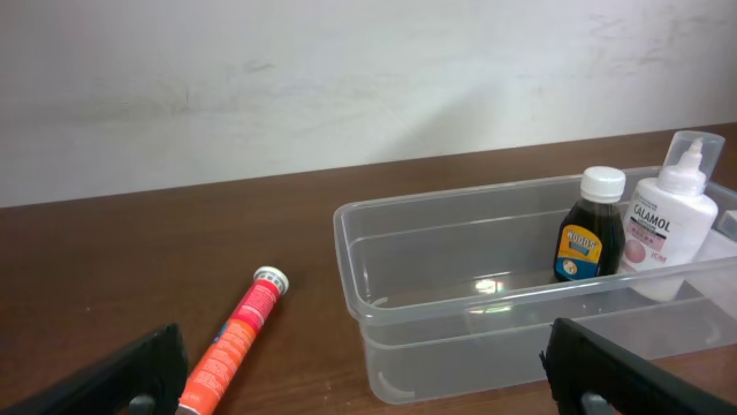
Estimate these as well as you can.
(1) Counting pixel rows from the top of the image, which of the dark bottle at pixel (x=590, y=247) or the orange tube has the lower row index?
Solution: the dark bottle
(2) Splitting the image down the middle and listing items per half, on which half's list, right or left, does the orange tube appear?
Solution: left
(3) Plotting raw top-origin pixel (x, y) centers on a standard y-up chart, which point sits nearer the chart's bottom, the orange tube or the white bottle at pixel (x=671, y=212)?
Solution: the white bottle
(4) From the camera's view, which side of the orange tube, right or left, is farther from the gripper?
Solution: left
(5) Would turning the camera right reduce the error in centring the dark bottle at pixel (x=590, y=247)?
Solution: yes
